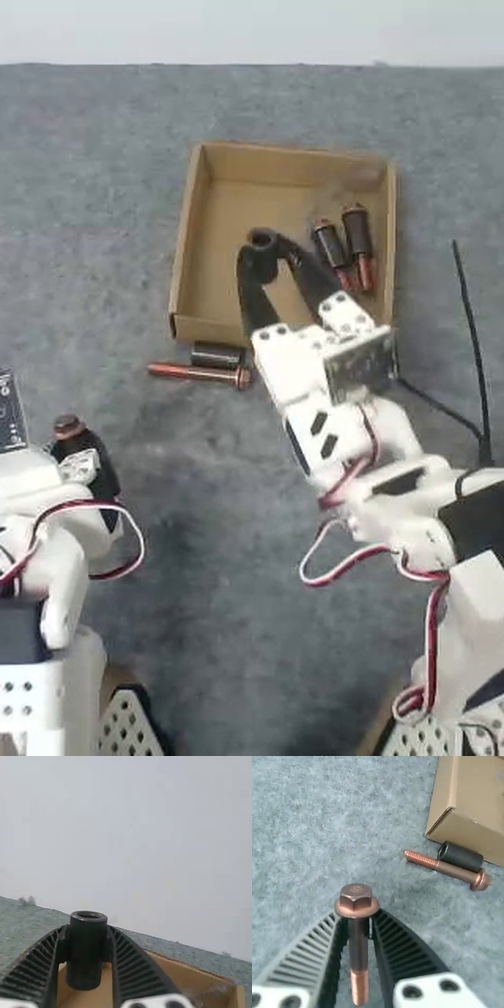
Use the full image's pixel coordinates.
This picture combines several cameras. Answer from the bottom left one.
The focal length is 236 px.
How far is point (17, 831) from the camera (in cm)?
46.6
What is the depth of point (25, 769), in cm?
43.1
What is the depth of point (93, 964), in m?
0.12
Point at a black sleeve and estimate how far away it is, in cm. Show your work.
Pixel: (86, 947)
Edge pixels: (69, 949), (105, 952)
Size in pixels = √((105 − 69)² + (952 − 949)²) = 36 px
Actual size ≈ 1.9 cm
Distance from the camera = focal length × actual size ÷ size in pixels = 236 × 1.9 ÷ 36 = 12.5 cm
